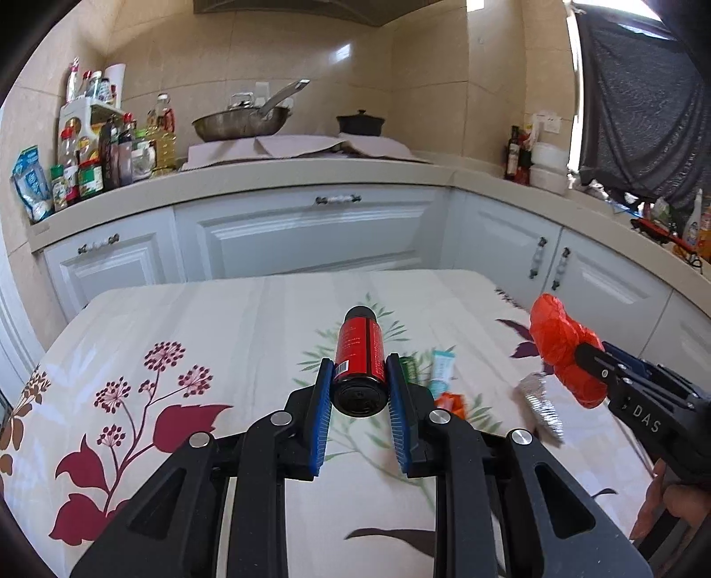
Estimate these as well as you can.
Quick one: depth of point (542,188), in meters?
0.835 m
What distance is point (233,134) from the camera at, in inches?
23.6 in
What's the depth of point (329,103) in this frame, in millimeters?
961 mm
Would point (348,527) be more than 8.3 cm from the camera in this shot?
yes
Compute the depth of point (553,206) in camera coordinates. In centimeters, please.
51.3 cm
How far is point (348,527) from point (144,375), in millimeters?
255 mm
